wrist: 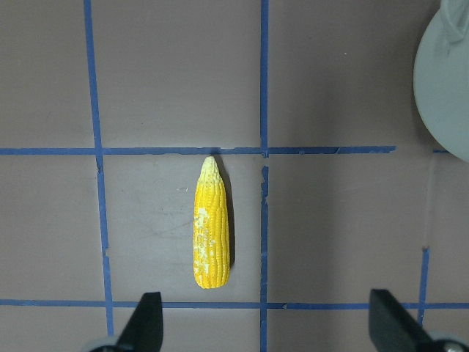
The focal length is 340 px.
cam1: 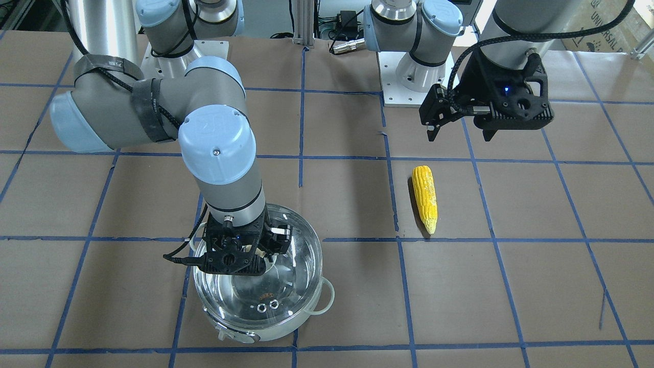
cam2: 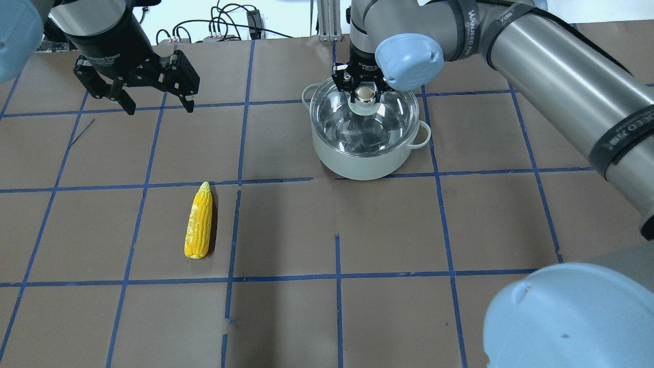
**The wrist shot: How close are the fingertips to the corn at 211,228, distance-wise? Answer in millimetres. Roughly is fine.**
300 mm

